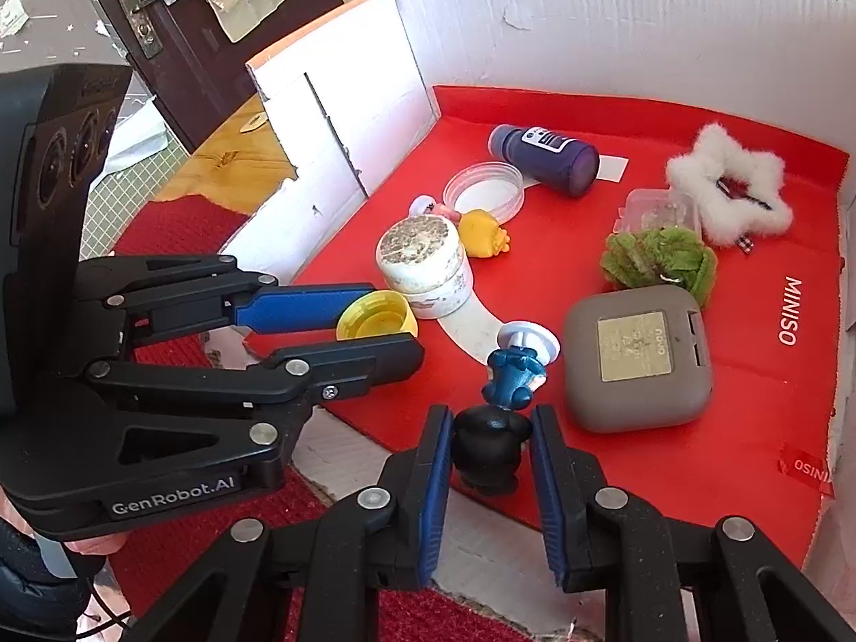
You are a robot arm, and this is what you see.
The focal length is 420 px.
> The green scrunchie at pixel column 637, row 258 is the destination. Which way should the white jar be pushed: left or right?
Right.
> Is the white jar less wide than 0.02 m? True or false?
False.
